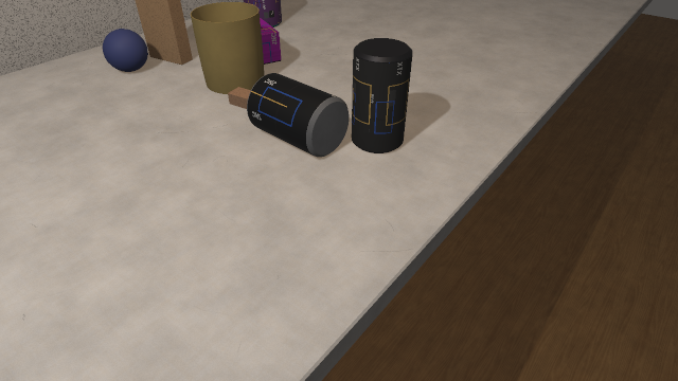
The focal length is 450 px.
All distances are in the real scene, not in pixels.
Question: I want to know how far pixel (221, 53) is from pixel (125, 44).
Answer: 179 mm

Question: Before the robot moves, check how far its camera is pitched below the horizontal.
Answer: 38°

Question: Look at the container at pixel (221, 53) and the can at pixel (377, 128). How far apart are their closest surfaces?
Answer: 195 mm

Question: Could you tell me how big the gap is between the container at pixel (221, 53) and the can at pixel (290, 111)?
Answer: 98 mm

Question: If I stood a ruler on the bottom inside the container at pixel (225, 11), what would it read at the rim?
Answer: 104 mm

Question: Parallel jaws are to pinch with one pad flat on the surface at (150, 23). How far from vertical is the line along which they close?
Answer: 90°

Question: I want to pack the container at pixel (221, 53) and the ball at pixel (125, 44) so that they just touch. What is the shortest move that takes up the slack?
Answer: 105 mm

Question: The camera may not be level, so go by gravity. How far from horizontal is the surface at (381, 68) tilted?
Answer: 89°

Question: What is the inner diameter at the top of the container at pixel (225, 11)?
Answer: 94 mm

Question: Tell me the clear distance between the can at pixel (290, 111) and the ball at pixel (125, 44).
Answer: 276 mm

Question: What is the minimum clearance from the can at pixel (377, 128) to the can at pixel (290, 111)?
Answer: 4 mm

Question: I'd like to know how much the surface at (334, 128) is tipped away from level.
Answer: 90°

